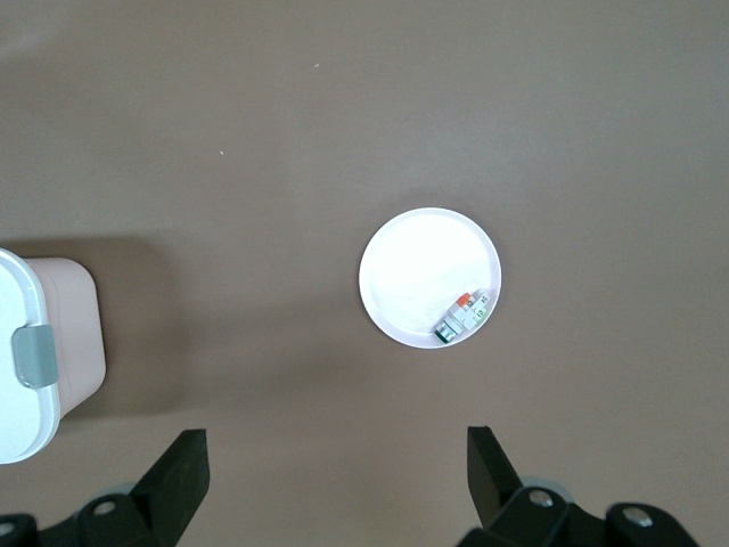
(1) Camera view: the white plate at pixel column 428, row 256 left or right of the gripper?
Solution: Right.
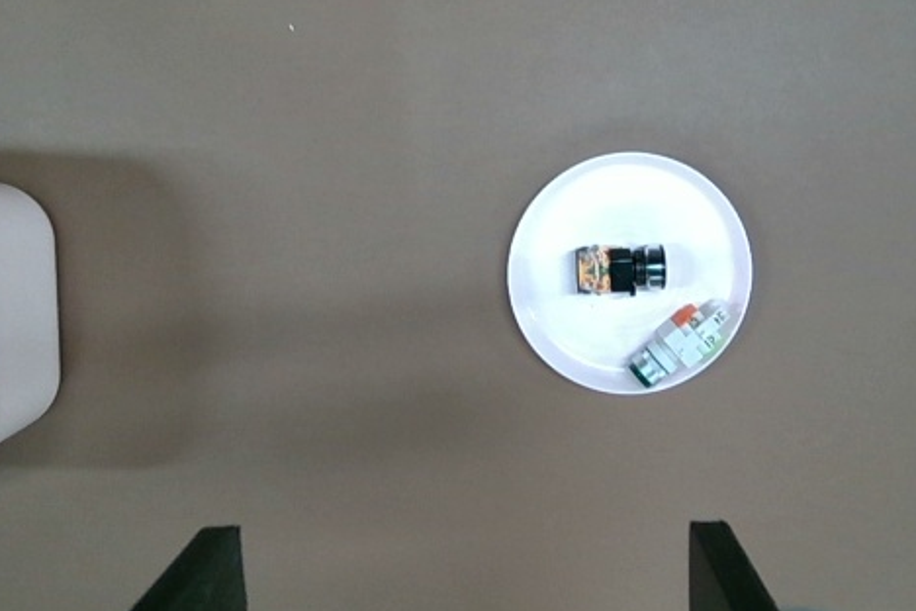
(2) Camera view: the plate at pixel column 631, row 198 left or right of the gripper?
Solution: Right.
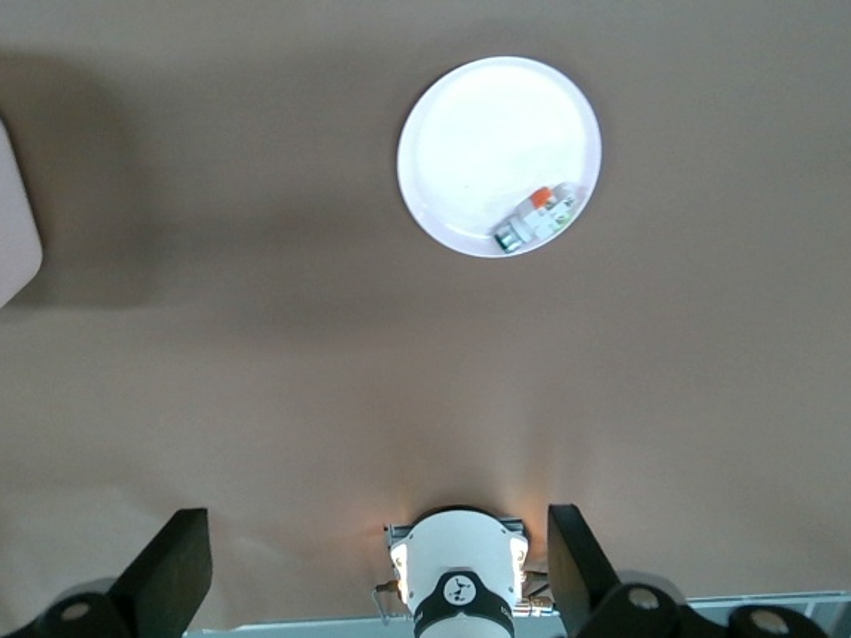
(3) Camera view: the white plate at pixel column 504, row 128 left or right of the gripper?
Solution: Right.
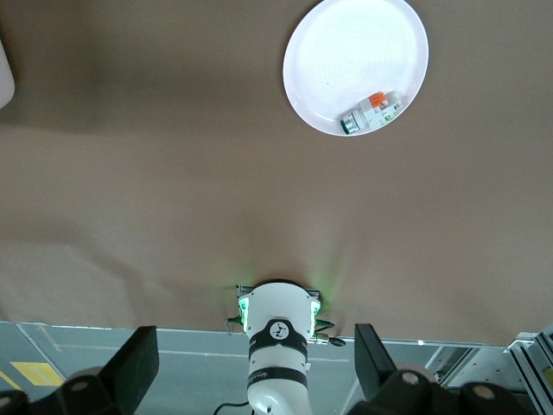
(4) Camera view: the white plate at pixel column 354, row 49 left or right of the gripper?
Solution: Right.
